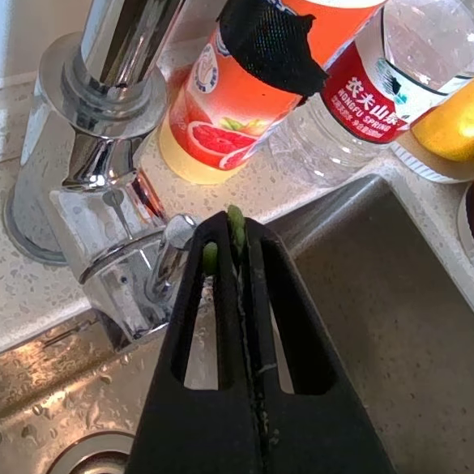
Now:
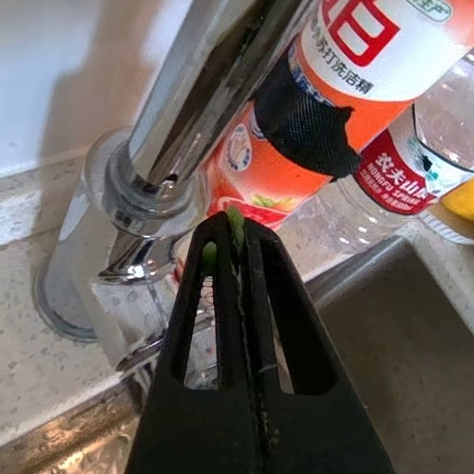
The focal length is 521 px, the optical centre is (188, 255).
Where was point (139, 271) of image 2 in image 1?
[101, 179]
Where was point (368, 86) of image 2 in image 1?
out of view
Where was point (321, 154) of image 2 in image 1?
[285, 69]
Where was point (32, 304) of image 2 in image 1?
[2, 228]
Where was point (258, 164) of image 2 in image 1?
[225, 84]
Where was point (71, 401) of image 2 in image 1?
[41, 321]
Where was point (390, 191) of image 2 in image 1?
[361, 117]
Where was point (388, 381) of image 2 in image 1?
[365, 322]
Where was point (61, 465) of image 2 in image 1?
[44, 404]
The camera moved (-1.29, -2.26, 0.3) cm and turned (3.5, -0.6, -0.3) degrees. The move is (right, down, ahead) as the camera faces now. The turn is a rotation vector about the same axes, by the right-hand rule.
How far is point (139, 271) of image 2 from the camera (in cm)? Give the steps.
In image 1: (101, 179)
Lens distortion: small
Corrected for the turn = (101, 179) rotated by (-3.5, 0.6, 0.3) degrees = (108, 211)
Disparity in y = 211 - 271 = -60 px
Pixels from centre = 211 - 255 = -44 px
Depth = (focal length * move down - pixels from centre * move ahead) / disparity = (521 * (-2.26) - (-44) * 0.3) / (-60) = (-1177.46 - (-13.2)) / (-60) = -1164.26 / (-60) = 19.4 cm
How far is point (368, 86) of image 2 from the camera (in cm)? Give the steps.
In image 1: out of view, so can't triangulate
Estimated depth: about 19.3 cm
